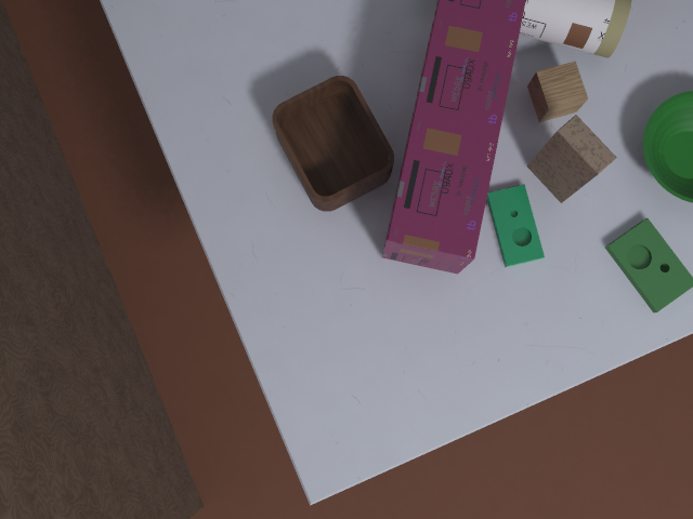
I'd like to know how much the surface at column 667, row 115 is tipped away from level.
47°

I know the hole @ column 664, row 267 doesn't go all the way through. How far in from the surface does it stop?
1 cm

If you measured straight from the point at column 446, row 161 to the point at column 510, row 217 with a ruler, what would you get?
12 cm

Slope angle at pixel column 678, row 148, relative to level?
0°

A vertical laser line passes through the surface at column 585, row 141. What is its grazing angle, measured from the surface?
90°

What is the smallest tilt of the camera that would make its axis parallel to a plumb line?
8°

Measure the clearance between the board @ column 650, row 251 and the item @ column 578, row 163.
6 cm

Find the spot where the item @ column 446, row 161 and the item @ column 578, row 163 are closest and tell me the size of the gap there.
4 cm

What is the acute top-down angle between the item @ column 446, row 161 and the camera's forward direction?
14°

